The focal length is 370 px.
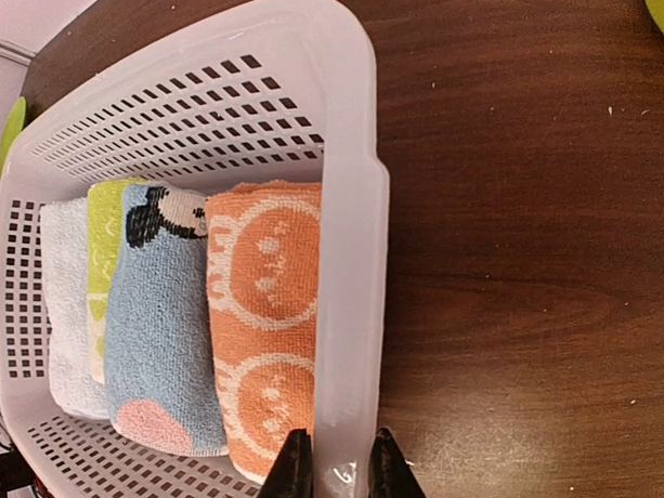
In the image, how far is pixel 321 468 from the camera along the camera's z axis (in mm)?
79

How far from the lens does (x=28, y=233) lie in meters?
0.252

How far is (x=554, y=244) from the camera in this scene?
16.7 centimetres

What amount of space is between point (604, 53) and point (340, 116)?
0.193 m

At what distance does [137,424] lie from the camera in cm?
15.1

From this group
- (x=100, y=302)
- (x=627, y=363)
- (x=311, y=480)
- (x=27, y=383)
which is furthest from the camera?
(x=27, y=383)

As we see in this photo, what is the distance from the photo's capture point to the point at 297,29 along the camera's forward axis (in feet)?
0.336

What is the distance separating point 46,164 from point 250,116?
0.191 m

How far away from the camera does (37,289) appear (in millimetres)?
261

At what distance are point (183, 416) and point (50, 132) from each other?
0.191m

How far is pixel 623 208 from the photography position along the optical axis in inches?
5.96

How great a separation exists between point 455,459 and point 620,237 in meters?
0.152

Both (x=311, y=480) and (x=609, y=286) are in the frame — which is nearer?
(x=311, y=480)

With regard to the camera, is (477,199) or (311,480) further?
(477,199)

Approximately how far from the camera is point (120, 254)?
0.534 feet

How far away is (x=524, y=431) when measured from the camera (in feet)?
0.539

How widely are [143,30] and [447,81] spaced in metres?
0.340

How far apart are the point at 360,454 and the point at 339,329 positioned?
3.1cm

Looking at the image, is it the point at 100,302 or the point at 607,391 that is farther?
the point at 100,302

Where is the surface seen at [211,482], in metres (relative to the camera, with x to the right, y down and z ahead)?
(-0.074, 0.143, 0.185)

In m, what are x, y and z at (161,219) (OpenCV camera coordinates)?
(-0.077, -0.014, 0.155)

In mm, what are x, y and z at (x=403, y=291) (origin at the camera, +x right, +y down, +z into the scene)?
(39, 23, 197)

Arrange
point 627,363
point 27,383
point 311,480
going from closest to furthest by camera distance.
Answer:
point 311,480
point 627,363
point 27,383
